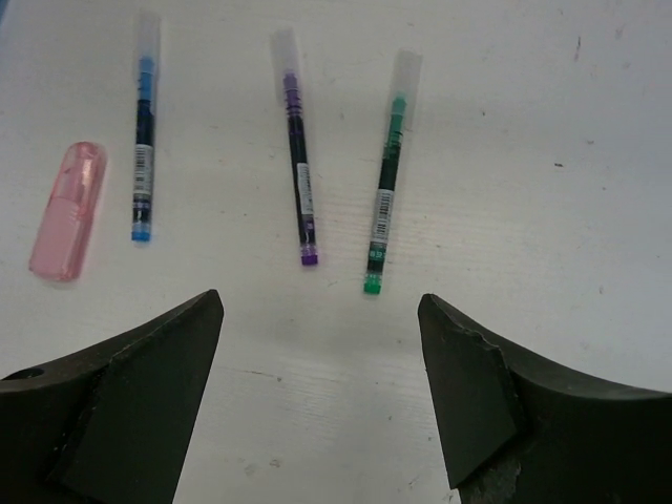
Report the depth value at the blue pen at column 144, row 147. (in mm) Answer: 245 millimeters.
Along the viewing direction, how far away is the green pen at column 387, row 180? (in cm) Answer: 23.2 centimeters.
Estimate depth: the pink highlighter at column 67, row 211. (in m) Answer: 0.243 meters.
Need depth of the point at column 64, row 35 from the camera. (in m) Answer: 0.261 meters.
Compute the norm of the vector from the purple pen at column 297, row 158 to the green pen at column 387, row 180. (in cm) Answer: 5.3 centimeters.
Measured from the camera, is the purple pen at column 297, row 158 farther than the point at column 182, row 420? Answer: Yep.
